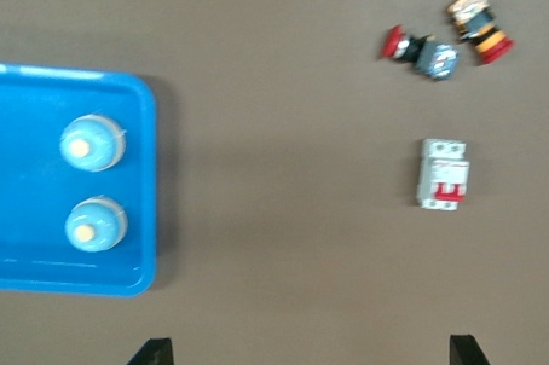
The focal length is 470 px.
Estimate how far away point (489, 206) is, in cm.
57.5
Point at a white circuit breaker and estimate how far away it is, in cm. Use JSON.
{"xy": [443, 166], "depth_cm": 50.0}
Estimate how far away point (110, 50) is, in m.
0.531
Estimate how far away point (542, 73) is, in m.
0.544
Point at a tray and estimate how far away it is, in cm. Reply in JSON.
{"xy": [13, 111], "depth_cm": 53.8}
